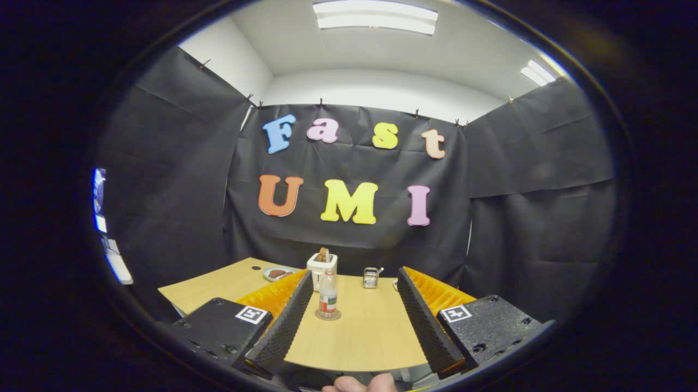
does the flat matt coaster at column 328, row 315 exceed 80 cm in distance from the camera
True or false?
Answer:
False
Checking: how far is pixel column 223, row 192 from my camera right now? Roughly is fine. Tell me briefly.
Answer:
Roughly 109 cm from the viewpoint.
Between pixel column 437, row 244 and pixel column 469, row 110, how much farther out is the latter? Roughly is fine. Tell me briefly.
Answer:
Pixel column 469, row 110 is 38 cm farther back.
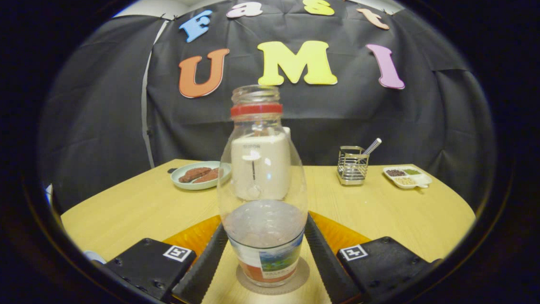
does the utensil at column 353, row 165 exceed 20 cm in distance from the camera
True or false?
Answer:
True
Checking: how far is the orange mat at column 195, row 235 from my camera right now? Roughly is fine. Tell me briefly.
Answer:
Roughly 9 cm from the viewpoint.
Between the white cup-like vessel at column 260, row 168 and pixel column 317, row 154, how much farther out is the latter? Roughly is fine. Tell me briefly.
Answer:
Pixel column 317, row 154 is 52 cm farther back.
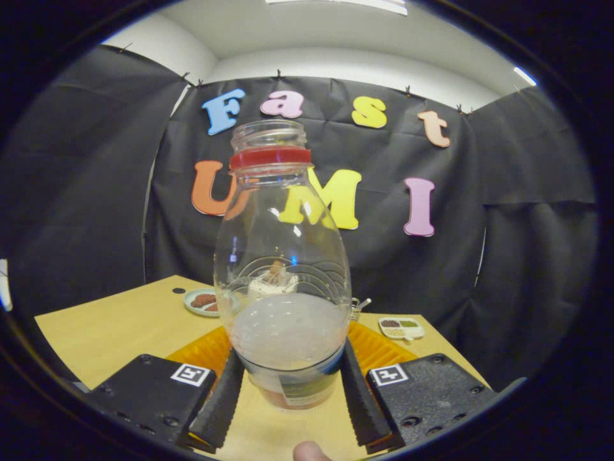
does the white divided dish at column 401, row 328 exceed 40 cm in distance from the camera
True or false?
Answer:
True
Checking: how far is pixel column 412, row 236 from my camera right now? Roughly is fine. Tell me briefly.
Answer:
Roughly 83 cm from the viewpoint.
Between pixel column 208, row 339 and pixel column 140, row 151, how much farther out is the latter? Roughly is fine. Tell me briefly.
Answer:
Pixel column 140, row 151 is 71 cm farther back.
